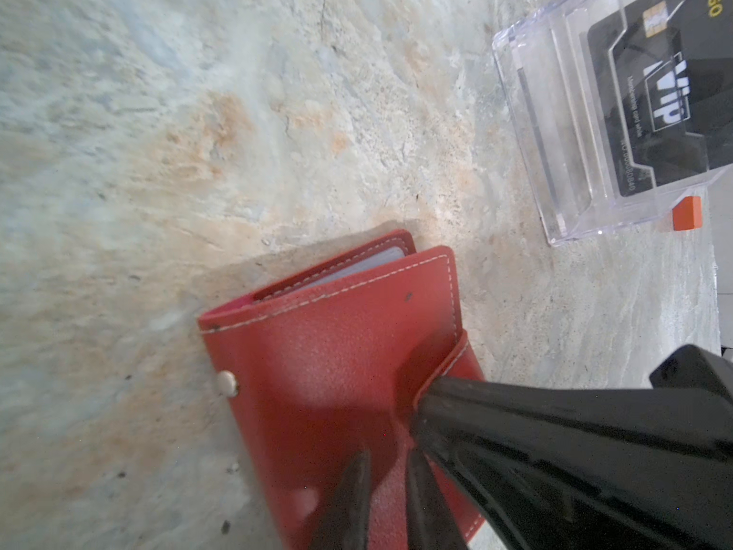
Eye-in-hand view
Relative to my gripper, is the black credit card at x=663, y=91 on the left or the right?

Right, as far as I can tell.

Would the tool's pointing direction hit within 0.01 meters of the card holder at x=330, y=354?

no

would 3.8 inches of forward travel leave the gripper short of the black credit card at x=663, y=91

yes

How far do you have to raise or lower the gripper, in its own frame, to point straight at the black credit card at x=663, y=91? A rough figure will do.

The gripper should go 0.10 meters up.

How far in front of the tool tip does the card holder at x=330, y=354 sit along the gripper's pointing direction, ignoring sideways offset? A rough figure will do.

That'd be 0.02 meters.

